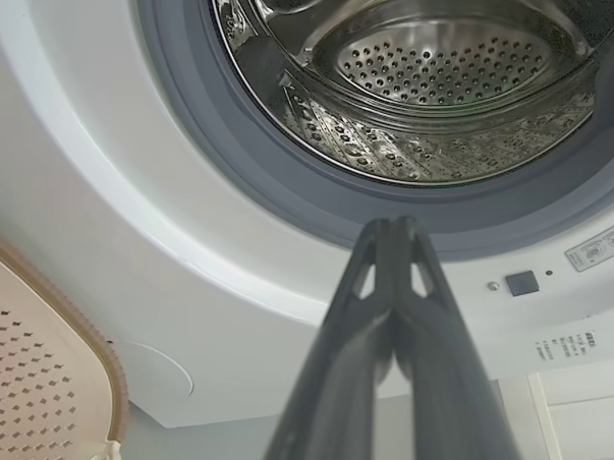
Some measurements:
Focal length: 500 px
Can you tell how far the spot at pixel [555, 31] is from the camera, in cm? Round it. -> 61 cm
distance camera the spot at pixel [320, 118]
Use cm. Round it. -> 70 cm
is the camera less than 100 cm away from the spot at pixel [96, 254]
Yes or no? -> Yes
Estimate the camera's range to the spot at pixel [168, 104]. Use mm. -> 359 mm
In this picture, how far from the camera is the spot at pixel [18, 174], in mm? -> 405 mm
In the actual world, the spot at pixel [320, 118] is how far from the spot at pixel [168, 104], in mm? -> 365 mm
